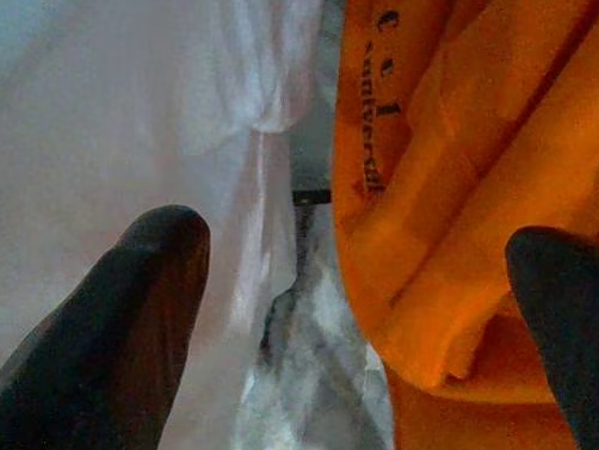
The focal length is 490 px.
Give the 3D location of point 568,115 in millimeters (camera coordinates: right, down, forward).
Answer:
(66, -27, 113)

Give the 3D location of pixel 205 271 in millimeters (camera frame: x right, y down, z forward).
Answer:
(-20, 10, 103)

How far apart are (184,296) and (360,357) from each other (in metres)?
0.651

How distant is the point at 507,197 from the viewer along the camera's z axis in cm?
13.1

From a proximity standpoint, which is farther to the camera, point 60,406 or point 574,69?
point 574,69

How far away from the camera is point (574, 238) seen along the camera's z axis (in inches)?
3.37

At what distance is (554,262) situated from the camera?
8.5 cm

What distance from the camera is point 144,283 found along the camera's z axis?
0.240 feet

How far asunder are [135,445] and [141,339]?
0.58 inches

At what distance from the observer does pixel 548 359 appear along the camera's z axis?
8.4cm

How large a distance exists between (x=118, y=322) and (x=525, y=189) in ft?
0.352

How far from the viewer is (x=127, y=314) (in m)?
0.068

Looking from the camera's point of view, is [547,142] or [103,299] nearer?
[103,299]

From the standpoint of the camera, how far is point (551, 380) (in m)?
0.083

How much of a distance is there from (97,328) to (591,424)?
0.073 metres

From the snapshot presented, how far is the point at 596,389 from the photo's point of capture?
0.070 m

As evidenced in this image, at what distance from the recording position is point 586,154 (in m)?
0.114

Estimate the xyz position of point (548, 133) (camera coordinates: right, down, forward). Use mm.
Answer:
(64, -23, 118)

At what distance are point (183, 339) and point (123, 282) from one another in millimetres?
22

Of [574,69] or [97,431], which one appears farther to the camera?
[574,69]
